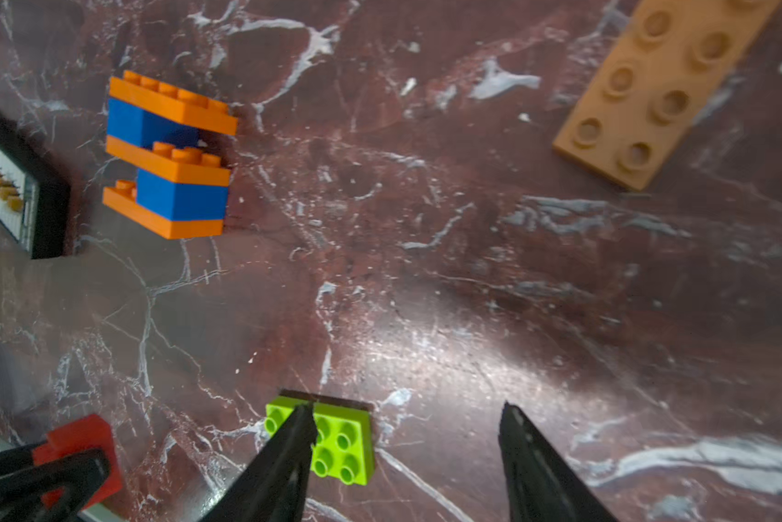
I need to line up with the lime-green brick at pixel [342, 446]. How far sideways?
A. 1.3 inches to the left B. 1.3 inches to the right
Answer: A
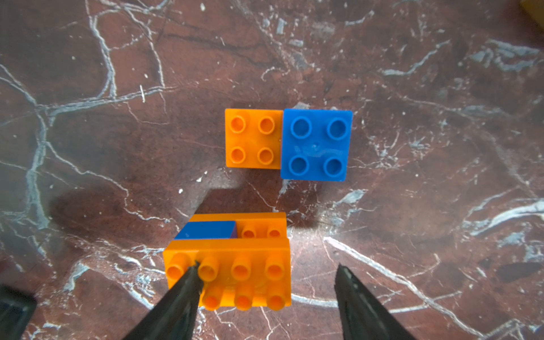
I need to line up with the orange square at pixel [253, 138]. How far sideways?
Answer: 0.4 inches to the left.
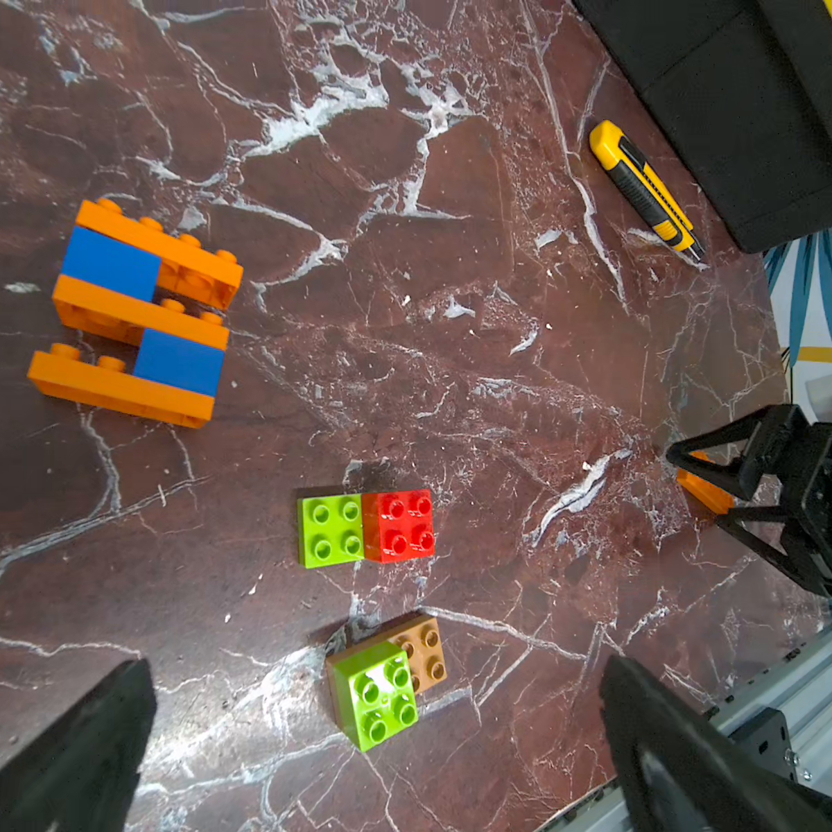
I need to line up with the red square at pixel [400, 524]. How far sideways?
Answer: 0.5 inches to the right.
